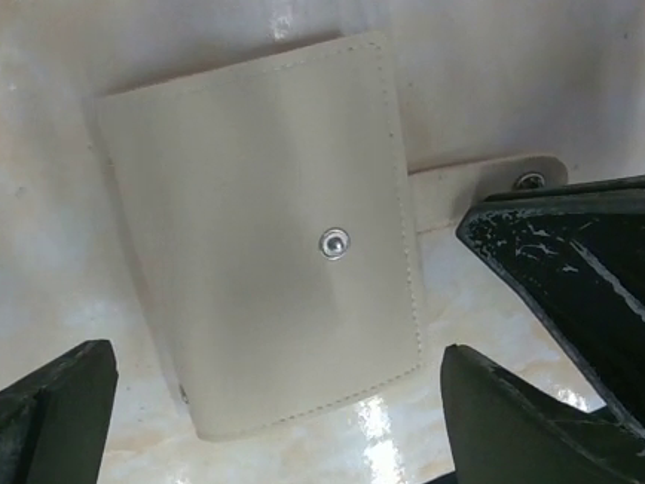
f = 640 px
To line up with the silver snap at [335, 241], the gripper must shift right.
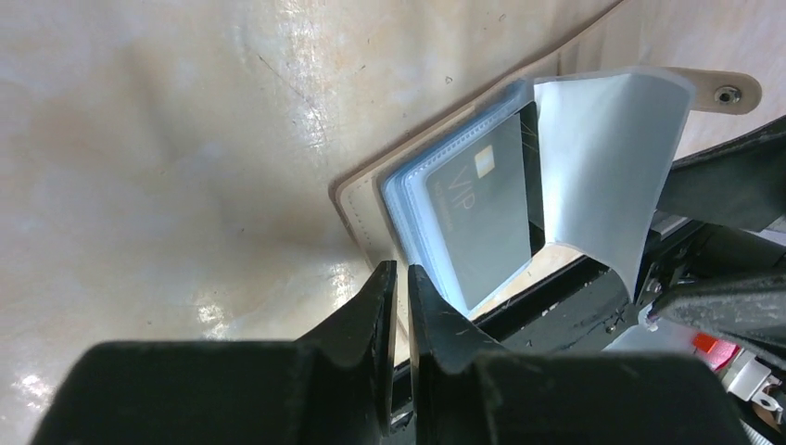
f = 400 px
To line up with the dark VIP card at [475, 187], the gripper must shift right.
